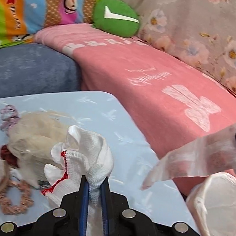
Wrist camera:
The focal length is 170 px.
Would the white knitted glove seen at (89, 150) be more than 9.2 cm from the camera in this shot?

yes

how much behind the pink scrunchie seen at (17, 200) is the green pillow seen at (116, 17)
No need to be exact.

roughly 84 cm

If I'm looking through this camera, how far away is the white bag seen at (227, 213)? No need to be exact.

roughly 41 cm

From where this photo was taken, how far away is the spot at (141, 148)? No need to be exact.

roughly 41 cm

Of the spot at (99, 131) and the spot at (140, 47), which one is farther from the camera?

the spot at (140, 47)

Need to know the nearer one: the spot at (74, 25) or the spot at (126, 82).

the spot at (126, 82)

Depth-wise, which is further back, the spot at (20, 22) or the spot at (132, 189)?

the spot at (20, 22)

